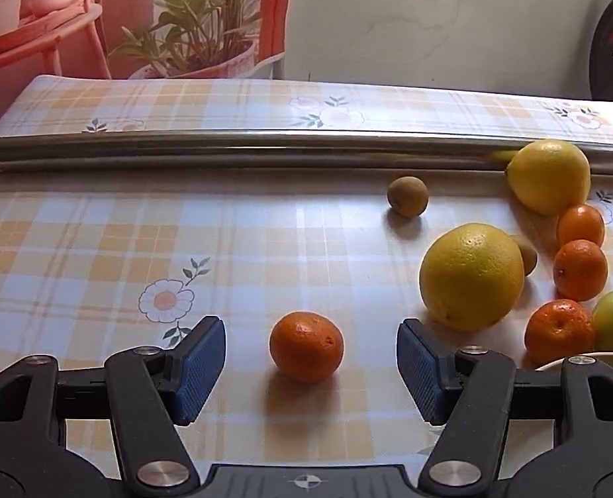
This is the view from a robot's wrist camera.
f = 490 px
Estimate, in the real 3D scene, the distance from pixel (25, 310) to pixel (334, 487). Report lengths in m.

About 0.255 m.

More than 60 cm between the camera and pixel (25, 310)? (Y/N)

N.

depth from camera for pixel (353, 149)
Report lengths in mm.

About 349 mm.

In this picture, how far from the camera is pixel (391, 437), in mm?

About 220 mm.

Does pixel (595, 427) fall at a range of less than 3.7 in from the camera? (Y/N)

Y.

